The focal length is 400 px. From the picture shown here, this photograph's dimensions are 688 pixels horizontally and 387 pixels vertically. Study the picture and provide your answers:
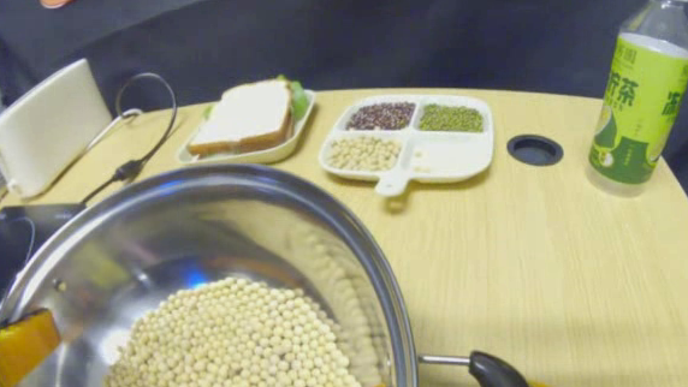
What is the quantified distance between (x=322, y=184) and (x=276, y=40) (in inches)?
15.11

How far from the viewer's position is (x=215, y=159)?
1.262 feet

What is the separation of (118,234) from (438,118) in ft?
1.029

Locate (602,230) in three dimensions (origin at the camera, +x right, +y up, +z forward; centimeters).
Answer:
(18.7, -2.7, 23.7)

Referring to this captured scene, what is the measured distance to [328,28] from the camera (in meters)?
0.564

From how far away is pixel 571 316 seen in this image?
7.39 inches

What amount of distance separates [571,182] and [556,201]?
3.5cm

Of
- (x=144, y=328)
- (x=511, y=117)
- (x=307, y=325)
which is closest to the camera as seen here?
(x=307, y=325)

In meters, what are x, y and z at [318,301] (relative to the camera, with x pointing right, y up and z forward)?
(-0.016, -0.067, 0.209)

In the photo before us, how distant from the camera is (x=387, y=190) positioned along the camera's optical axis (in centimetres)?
28.8

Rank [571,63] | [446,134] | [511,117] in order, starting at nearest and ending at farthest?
[446,134] → [511,117] → [571,63]

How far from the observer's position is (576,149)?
0.323m

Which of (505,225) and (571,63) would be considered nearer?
(505,225)

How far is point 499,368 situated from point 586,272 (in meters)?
0.149

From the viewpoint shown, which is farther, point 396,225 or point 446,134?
point 446,134

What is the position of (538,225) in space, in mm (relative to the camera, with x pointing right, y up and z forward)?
(140, -25, 254)

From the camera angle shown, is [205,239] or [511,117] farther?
[511,117]

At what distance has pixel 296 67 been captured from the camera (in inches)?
24.34

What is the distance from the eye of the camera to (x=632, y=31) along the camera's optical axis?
195mm

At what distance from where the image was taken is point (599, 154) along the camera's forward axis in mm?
262

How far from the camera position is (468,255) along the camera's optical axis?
246mm

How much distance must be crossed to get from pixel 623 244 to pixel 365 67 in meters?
0.492

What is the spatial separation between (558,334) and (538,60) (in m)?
0.502
